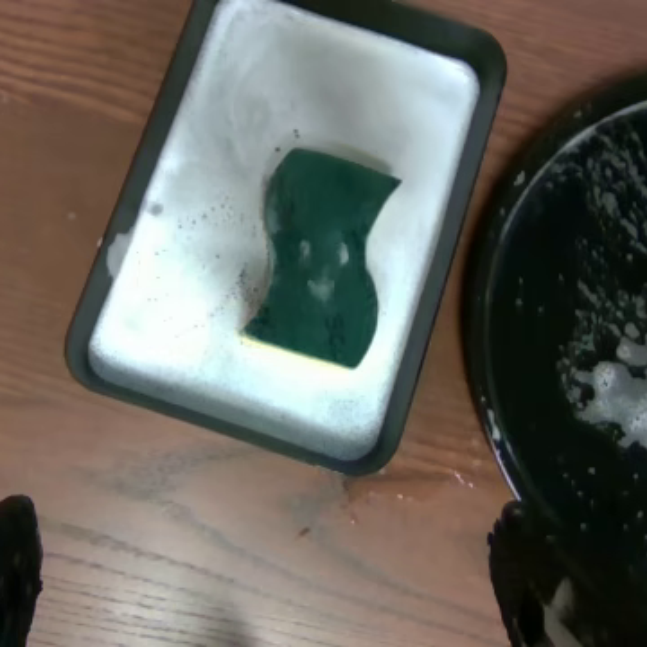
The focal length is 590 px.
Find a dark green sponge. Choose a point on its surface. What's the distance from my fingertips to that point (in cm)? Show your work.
Where the fingertips would meet: at (262, 530), depth: about 9.5 cm
Dark green sponge: at (317, 317), depth: about 32.0 cm
Ahead = object depth - fingertip depth = 32.0 - 9.5 = 22.5 cm
Right of the fingertips: about 2.8 cm
Down from the fingertips: about -3.8 cm
Total distance = sqrt(ahead^2 + right^2 + down^2) = sqrt(22.5^2 + 2.8^2 + (-3.8)^2) = 23.0 cm
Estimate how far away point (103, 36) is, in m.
0.375
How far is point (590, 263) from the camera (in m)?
0.361
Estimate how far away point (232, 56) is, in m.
0.356
